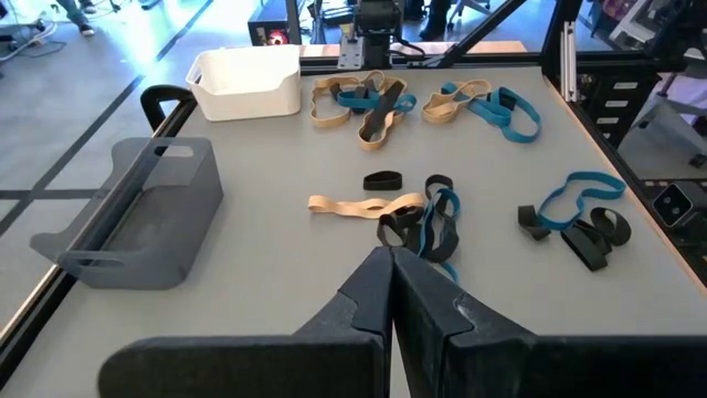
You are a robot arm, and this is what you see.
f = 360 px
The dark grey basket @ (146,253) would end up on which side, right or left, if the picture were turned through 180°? right
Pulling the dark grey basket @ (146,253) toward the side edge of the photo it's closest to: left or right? left
